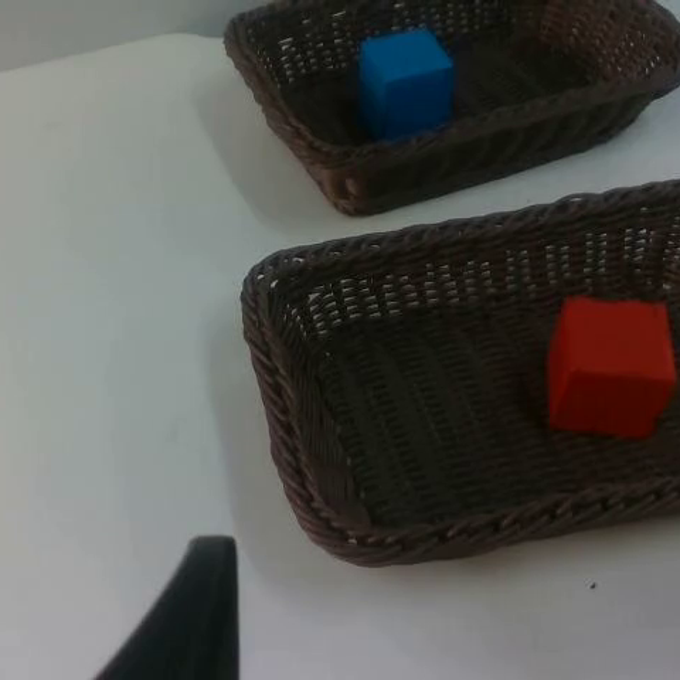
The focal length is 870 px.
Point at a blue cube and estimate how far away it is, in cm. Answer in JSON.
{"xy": [407, 81], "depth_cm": 57.1}
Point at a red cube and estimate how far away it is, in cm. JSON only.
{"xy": [608, 363], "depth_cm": 41.8}
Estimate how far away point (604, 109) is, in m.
0.568
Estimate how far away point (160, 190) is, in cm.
61.7
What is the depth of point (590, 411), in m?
0.438
